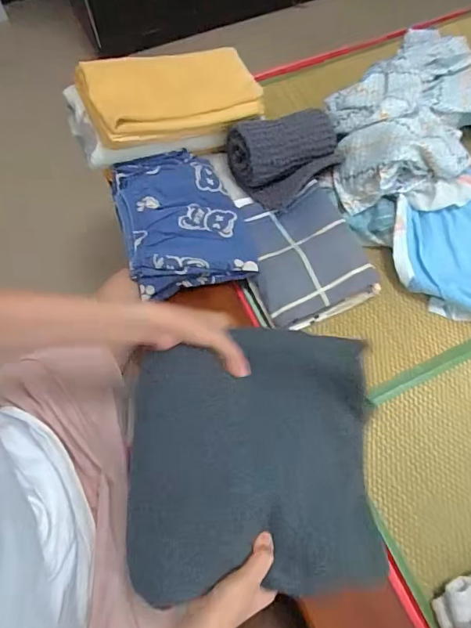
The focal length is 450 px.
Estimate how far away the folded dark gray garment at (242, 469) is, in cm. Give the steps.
Endpoints: (277, 328), (277, 592)
Real span ≈ 27.9 cm
Span in pixels = 592 - 328 = 264 px
Distance = focal length * real span / span in pixels = 450 * 27.9 / 264 = 47.6 cm
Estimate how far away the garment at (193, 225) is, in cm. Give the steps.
Endpoints: (165, 154), (198, 287)
Real span ≈ 23.6 cm
Span in pixels = sqrt((198 - 165)^2 + (287 - 154)^2) = 137 px
Distance = focal length * real span / span in pixels = 450 * 23.6 / 137 = 77.5 cm
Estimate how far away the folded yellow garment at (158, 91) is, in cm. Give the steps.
Endpoints: (84, 106), (262, 89)
Real span ≈ 31.5 cm
Span in pixels = sqrt((262 - 84)^2 + (106 - 89)^2) = 179 px
Distance = focal length * real span / span in pixels = 450 * 31.5 / 179 = 79.2 cm
